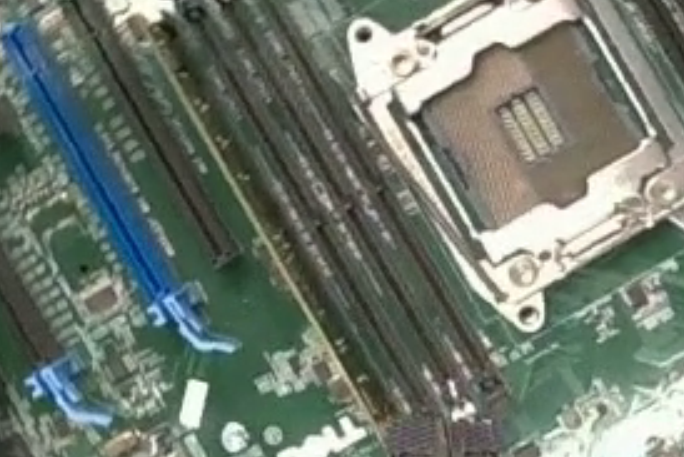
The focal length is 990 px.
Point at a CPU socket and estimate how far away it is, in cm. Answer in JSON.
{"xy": [527, 118], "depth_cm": 28.7}
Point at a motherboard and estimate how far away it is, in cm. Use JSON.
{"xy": [395, 68], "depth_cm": 28.4}
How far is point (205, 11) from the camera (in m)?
0.288
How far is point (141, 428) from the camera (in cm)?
29.3
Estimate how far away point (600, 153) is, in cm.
28.5
